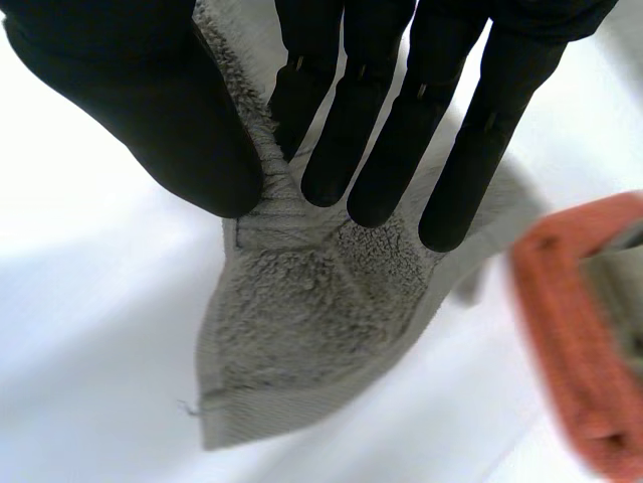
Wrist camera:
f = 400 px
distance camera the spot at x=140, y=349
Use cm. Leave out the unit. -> 22.8
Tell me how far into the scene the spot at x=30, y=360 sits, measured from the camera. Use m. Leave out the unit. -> 0.210
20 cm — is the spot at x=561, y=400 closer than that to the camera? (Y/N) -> N.
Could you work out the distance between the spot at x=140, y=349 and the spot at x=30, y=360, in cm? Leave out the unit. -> 5.4
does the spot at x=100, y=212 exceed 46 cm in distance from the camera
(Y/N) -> N.
